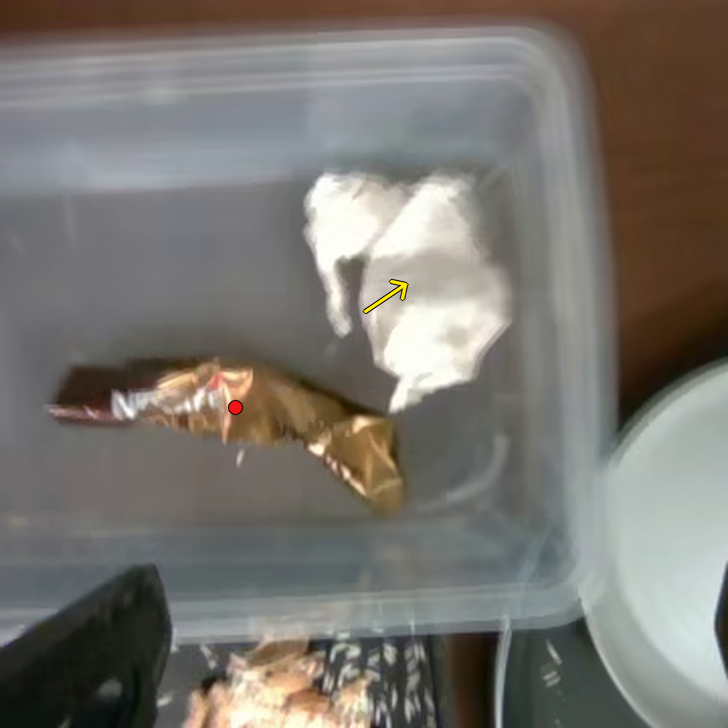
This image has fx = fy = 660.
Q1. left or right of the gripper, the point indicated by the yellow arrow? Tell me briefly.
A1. Left.

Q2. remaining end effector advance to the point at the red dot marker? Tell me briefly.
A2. 17.1 centimetres forward.

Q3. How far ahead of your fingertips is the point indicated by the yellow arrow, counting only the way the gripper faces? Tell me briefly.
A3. Something like 18.4 centimetres.

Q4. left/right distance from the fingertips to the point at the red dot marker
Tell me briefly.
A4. Maybe 9.0 centimetres to the left.

